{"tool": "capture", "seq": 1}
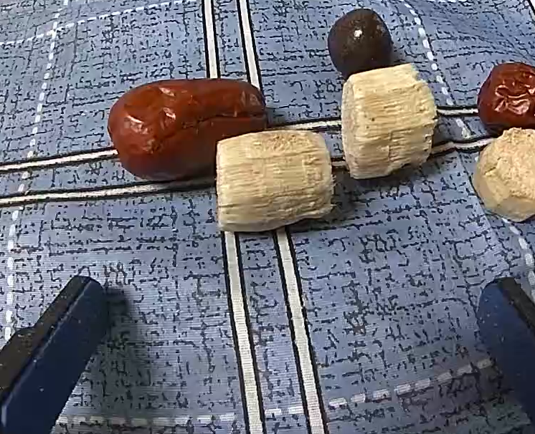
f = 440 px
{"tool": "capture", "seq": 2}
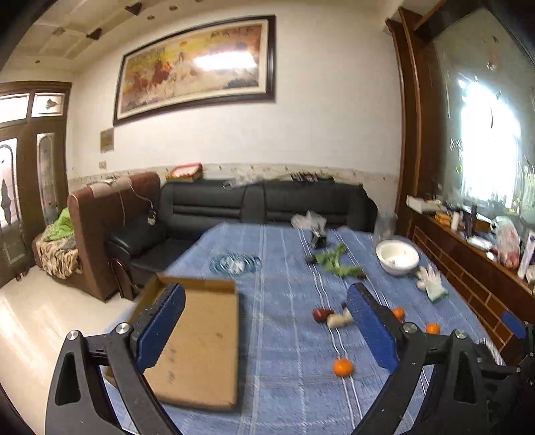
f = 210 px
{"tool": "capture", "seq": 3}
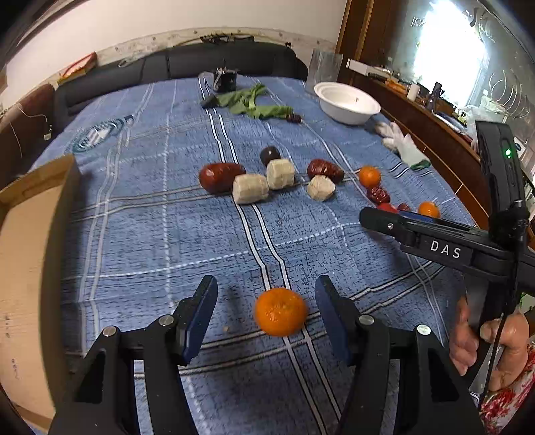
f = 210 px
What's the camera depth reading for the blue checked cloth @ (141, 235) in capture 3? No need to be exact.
16 cm
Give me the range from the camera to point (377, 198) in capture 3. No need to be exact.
22 cm
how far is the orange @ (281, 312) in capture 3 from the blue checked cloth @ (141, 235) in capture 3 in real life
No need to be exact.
14 cm
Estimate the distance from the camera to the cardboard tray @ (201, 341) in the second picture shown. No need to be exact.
32 cm
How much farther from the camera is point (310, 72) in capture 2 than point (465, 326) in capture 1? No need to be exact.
129 cm
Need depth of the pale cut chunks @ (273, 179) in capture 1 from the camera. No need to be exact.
11 cm
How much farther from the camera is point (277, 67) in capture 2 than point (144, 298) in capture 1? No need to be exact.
130 cm
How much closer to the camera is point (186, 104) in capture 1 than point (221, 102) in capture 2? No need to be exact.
146 cm
